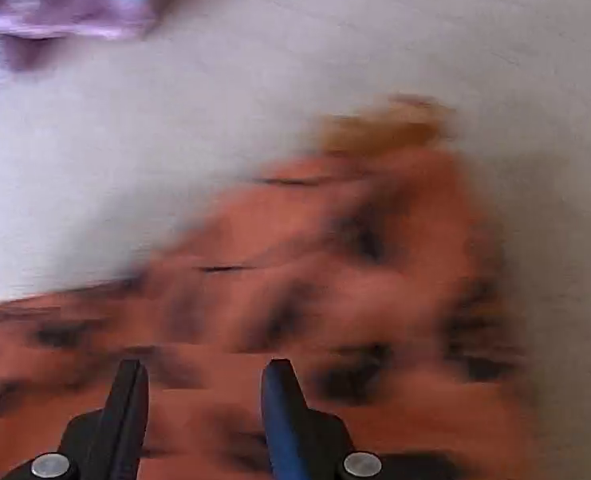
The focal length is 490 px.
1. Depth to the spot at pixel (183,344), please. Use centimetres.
Roughly 14.8 cm.
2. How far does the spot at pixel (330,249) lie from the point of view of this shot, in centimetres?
Close to 13.5 cm.
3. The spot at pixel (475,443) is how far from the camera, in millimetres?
104 mm.
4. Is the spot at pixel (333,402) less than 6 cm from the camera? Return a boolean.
False
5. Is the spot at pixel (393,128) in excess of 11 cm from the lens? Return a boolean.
True
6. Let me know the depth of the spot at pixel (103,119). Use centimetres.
Depth: 30.0 cm.
